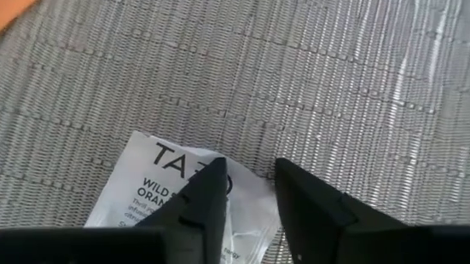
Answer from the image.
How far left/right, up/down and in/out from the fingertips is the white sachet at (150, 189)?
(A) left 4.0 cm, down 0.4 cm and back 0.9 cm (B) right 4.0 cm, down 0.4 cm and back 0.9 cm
A
